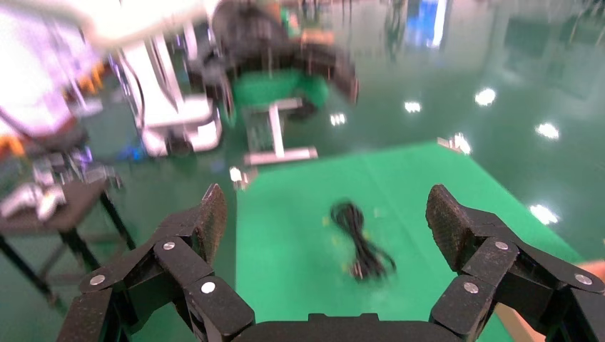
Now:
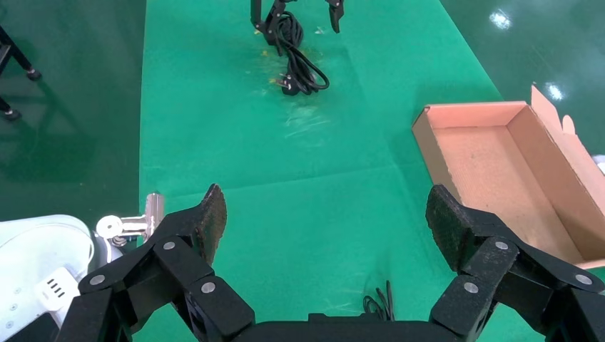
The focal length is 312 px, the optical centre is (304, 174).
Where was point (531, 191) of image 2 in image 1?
out of view
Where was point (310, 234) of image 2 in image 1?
out of view
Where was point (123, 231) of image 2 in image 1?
out of view
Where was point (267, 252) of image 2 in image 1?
out of view
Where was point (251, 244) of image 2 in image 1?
out of view
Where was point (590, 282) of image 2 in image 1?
on the gripper
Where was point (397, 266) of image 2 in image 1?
out of view
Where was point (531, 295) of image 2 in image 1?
on the gripper
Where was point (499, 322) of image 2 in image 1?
out of view
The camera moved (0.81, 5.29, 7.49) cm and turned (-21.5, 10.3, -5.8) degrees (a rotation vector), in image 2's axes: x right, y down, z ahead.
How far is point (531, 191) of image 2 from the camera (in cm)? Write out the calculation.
Match in image 1: out of view, so can't triangulate
Depth ≈ 45.4 cm
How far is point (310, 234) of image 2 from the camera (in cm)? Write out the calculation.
Match in image 1: out of view, so can't triangulate
Depth ≈ 36.8 cm
